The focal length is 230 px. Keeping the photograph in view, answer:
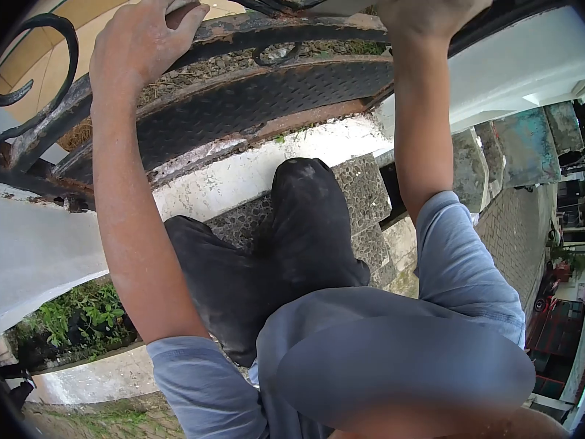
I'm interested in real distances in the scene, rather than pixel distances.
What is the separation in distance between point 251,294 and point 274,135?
0.433m

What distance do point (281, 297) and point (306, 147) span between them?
42.5 centimetres

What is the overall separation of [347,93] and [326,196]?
27.7cm

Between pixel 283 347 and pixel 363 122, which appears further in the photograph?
pixel 363 122

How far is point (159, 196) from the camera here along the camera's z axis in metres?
0.514

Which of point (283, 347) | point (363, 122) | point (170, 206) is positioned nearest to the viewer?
point (283, 347)

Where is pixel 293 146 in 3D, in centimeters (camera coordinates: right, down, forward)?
(0.2, -21.2, 62.8)

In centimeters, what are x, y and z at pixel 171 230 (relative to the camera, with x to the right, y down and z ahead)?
(-25.4, 2.2, 42.0)

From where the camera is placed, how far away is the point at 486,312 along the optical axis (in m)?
0.151

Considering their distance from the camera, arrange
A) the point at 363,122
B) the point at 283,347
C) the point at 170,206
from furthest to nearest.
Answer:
the point at 363,122, the point at 170,206, the point at 283,347

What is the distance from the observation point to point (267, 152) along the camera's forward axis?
607 mm

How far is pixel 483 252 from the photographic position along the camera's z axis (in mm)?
196

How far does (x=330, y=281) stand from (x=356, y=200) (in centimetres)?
39.5

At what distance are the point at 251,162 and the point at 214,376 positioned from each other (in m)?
0.524

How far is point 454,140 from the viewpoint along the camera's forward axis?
1.446m

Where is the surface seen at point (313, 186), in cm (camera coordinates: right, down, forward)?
(4.6, -7.3, 48.9)

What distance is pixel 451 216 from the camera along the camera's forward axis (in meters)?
0.224

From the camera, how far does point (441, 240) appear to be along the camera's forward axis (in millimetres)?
226

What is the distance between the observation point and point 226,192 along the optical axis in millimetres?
567

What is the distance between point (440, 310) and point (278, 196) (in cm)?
40.2

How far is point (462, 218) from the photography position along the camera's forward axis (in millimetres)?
217

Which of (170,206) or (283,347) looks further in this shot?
(170,206)
